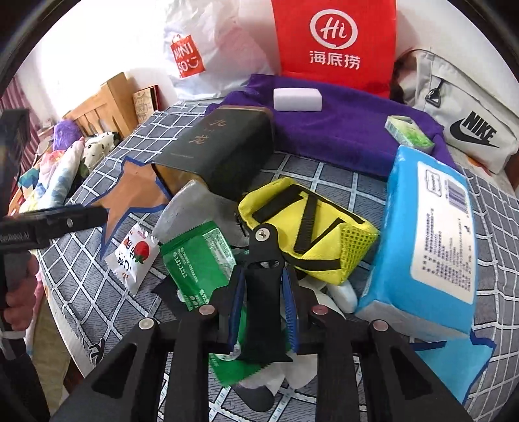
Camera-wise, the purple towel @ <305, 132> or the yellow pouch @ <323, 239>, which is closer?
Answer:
The yellow pouch
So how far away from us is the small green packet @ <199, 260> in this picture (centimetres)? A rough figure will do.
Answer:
14 cm
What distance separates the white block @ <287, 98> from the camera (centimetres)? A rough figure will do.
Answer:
28 cm
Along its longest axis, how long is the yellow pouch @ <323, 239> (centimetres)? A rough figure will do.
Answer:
10 cm
